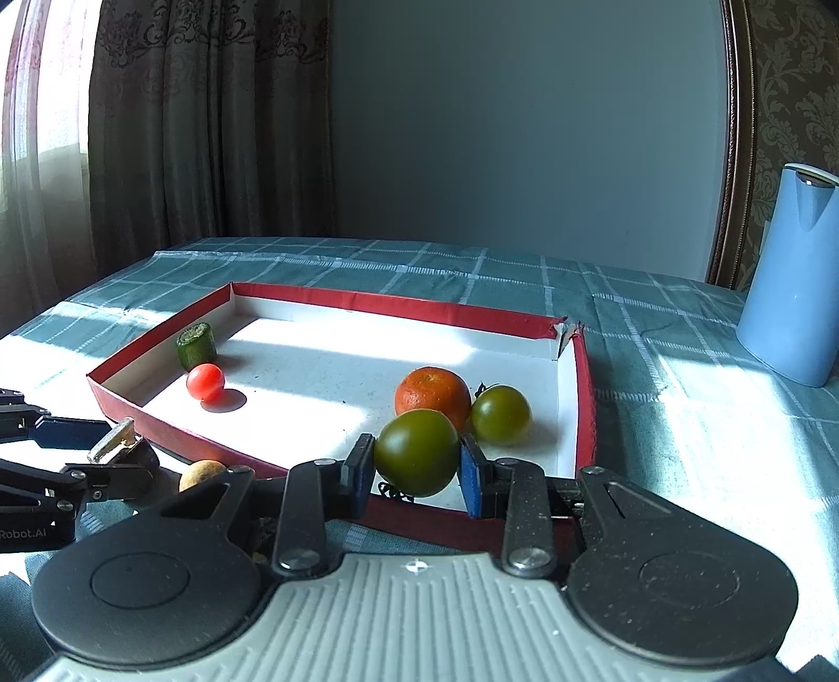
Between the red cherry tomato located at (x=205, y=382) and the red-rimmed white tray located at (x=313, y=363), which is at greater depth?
the red-rimmed white tray
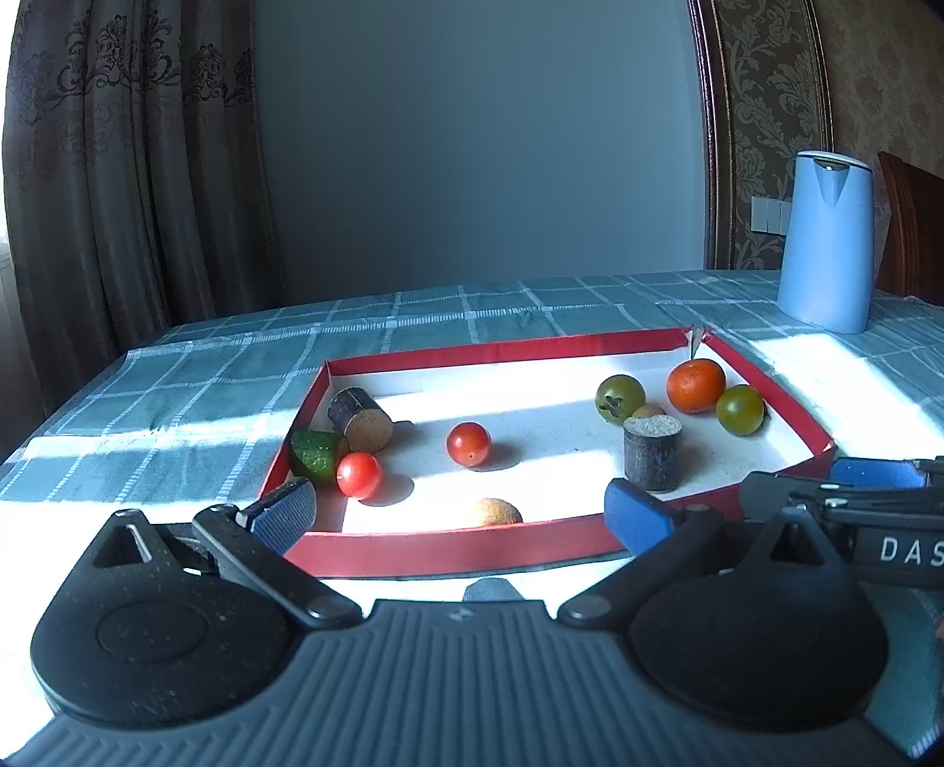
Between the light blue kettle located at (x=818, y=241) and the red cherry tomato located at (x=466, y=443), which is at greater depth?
the light blue kettle
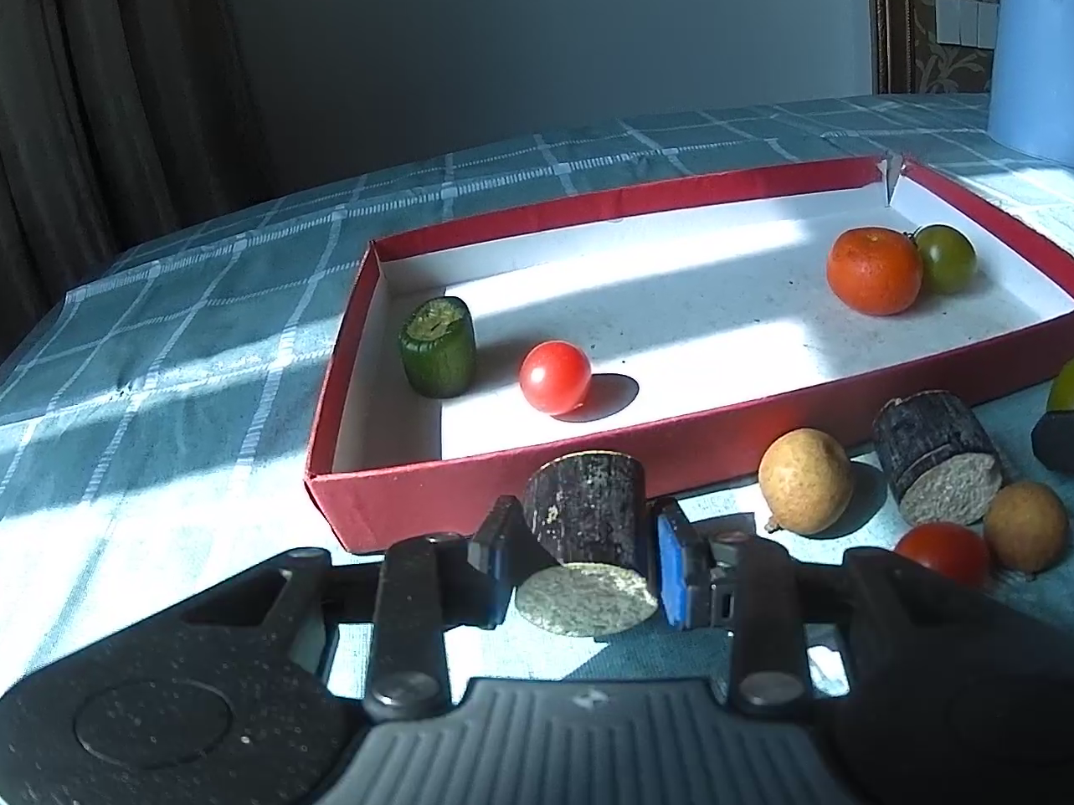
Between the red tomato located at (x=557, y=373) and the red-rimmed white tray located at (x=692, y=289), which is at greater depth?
the red-rimmed white tray
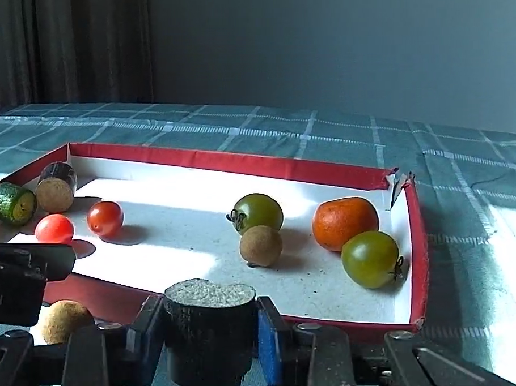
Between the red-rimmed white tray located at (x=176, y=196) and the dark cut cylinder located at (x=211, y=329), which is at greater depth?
the red-rimmed white tray
